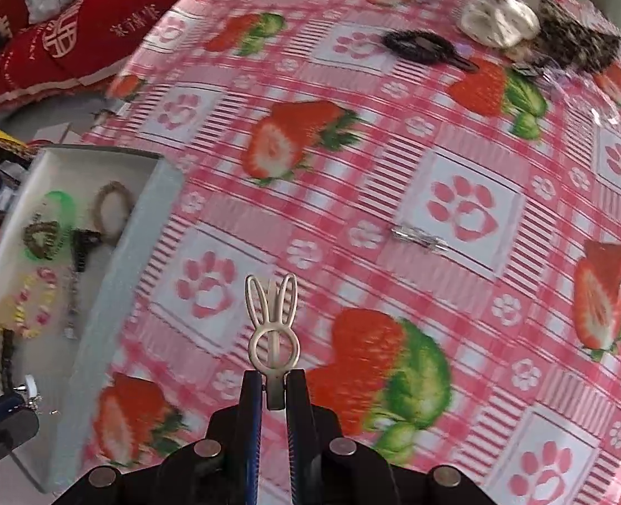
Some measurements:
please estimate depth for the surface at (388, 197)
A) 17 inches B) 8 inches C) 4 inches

B)

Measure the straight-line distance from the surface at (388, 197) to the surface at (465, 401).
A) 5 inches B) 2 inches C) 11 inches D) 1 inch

A)

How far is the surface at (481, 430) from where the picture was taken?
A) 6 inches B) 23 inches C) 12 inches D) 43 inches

A)

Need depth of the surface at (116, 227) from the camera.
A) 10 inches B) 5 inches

A)

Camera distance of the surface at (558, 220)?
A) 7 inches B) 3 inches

A)

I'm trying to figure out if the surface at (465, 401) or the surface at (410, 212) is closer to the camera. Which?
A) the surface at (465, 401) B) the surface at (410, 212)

A)

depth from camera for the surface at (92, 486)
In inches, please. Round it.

2 inches

